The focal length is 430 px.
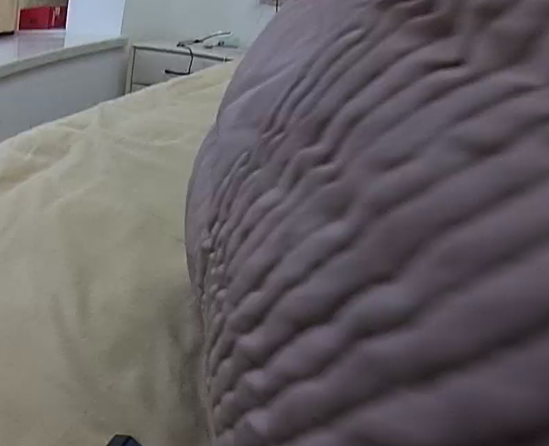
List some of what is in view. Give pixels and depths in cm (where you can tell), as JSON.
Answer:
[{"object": "white nightstand", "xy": [174, 61], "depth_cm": 174.6}, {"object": "lifted ribbed sleeve", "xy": [510, 184]}]

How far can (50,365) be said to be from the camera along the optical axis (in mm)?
189

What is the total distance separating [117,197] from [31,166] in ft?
0.39

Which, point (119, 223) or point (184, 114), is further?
point (184, 114)

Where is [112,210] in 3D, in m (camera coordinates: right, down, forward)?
(-0.125, -0.013, 0.321)

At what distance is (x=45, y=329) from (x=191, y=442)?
10.5cm

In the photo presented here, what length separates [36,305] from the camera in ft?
0.73

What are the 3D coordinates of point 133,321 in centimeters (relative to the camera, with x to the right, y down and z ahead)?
(-7.9, 5.2, 22.6)

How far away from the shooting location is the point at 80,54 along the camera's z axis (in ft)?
4.97

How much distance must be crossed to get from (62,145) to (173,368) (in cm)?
32.2

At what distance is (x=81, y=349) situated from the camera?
20.0cm

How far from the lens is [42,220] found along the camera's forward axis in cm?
29.6

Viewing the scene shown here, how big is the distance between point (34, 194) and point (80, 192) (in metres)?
0.04

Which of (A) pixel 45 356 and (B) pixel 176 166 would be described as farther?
(B) pixel 176 166

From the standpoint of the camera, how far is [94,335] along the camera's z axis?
210 mm

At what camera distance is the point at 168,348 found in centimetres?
21.6

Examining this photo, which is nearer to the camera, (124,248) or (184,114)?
(124,248)

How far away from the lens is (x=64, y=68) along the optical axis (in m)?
1.46
